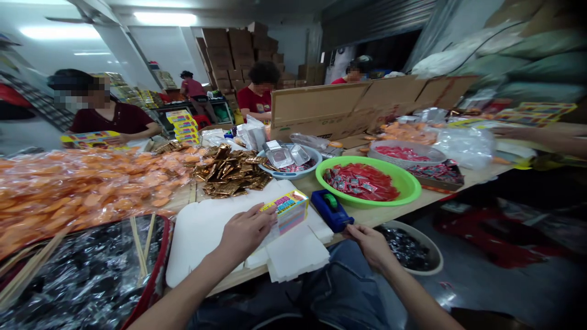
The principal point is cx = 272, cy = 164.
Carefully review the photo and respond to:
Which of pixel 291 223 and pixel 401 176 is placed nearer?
pixel 291 223

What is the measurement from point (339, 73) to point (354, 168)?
8880mm

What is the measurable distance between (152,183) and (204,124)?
3.134 meters

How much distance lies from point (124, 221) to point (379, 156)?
0.932 m

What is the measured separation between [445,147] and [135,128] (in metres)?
1.921

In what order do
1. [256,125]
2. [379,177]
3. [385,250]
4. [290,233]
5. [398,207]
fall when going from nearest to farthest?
[385,250] < [290,233] < [398,207] < [379,177] < [256,125]

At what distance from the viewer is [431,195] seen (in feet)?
1.673

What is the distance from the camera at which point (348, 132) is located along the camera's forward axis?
90.1cm

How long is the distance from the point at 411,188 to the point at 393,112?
0.808 metres

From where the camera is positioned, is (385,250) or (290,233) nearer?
(385,250)

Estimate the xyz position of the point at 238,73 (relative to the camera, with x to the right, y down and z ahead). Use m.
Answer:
(-0.767, -2.680, 3.178)

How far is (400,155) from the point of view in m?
0.619

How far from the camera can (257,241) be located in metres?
0.246

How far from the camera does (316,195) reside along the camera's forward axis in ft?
1.525

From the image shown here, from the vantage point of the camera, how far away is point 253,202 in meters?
0.492

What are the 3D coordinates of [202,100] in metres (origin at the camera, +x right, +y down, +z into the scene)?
(-1.373, -1.643, 2.776)

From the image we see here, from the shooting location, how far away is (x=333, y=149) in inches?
26.65

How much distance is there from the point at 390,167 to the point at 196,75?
478.5cm

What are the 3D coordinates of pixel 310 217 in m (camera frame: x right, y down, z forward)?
(0.114, 0.215, 0.429)

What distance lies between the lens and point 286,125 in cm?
62.6

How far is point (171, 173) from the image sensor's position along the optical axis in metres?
0.682

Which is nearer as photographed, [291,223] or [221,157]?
[291,223]

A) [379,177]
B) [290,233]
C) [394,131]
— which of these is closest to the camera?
[290,233]
